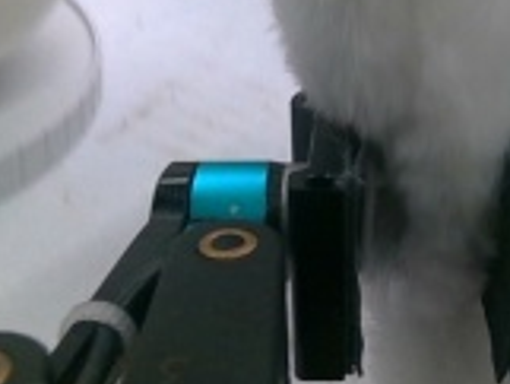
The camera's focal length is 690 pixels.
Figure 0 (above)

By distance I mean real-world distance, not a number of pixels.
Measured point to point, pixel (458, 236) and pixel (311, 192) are 2.7 cm apart.
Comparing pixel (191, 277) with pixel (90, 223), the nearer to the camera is pixel (191, 277).
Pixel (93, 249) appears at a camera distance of 20.2 cm.
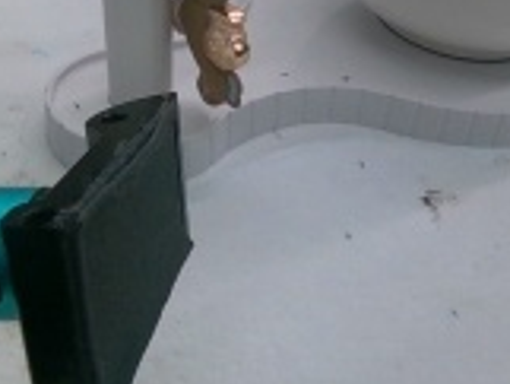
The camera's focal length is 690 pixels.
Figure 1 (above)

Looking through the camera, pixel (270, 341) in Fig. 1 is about 18.0 cm away.
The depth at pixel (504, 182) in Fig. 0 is 8.9 cm.
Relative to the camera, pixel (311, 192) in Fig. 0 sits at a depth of 8.0 cm.
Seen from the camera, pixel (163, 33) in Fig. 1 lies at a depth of 21.0 cm.
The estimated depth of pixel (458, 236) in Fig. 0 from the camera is 9.5 cm.
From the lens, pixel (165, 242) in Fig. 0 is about 8.5 cm away.
